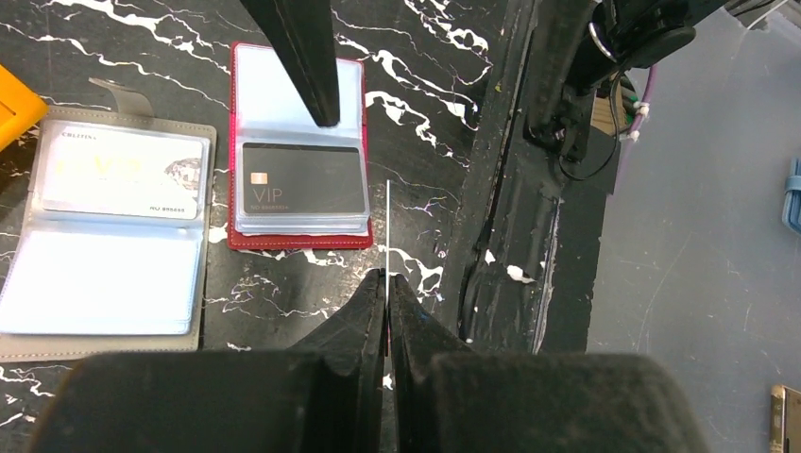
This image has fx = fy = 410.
Q1. Estimate the actual length of the dark VIP card at <304, 179>. In cm, please. Number only.
A1. 8.5

Q2. If you measured from the camera, would the open red card holder at <274, 104> or the grey card holder at <104, 283> be closer?
A2. grey card holder

Q3. How far does the camera sit from the thin card at <387, 226>? In cm, please. Number only.
A3. 32.0

Q4. Estimate how far from the lens the dark VIP card at <304, 179> is. In cm, please. Number only.
A4. 29.6

